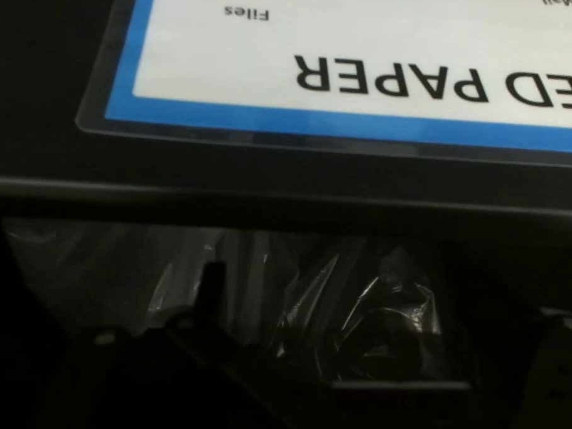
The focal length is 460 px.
How far does the camera sit from the surface at (247, 323) in cm? Digits only.
49.4
How much distance separates the camera from the surface at (260, 183) in cm? Digits only.
13.6
Between the surface at (329, 295) and the surface at (105, 186), which is further from where the shot was taken?
surface at (329, 295)
